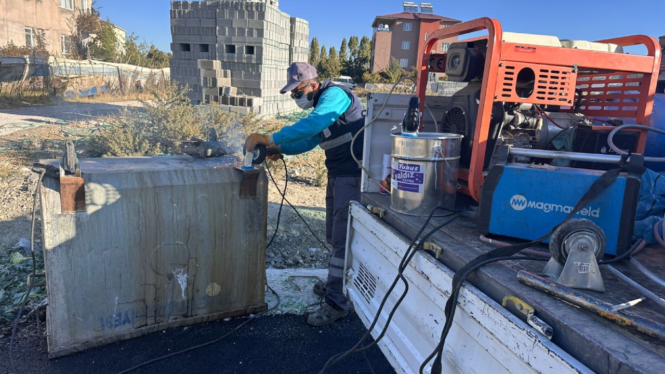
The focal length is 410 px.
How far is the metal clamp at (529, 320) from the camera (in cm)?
118.5
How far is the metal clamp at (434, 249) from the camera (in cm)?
172.8
